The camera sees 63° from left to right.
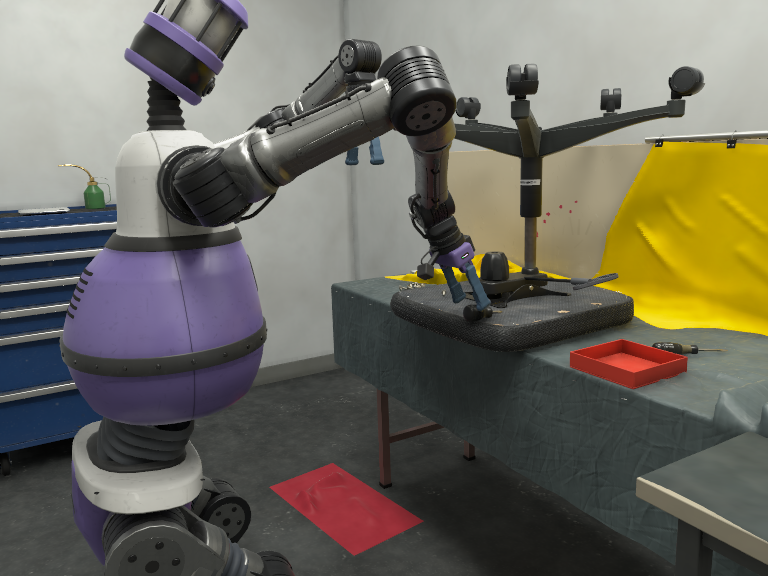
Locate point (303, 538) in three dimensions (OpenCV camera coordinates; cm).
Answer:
(-24.6, 76.4, 192.2)

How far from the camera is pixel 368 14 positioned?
2.967 metres

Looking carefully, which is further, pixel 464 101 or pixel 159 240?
pixel 464 101

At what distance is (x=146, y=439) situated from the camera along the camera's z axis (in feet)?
3.649

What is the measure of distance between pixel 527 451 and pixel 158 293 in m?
0.776

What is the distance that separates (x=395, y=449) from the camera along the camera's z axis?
2.488 m

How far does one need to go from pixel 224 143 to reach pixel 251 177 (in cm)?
61.1

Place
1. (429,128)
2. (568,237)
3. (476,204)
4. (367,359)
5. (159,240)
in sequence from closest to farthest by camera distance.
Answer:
(429,128) → (159,240) → (568,237) → (367,359) → (476,204)

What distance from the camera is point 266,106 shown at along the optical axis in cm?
305.2

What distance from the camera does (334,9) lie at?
314.6 centimetres

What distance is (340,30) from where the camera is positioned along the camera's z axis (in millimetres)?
3179

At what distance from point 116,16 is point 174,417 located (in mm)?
2245

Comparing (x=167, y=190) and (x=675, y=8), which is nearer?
(x=167, y=190)

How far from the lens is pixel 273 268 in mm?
3201

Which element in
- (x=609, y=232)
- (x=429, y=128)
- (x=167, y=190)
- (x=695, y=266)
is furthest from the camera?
(x=609, y=232)

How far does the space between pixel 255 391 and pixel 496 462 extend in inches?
53.13

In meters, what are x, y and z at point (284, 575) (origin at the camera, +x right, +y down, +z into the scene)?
(-0.187, 0.540, 1.184)

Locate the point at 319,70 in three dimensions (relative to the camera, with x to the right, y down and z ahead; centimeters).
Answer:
(-32.3, -109.0, 315.7)

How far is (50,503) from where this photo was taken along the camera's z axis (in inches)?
85.55

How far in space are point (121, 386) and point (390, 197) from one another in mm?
2125

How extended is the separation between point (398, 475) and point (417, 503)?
20.1 cm

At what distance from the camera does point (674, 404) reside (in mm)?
975

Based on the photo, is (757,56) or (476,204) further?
(476,204)
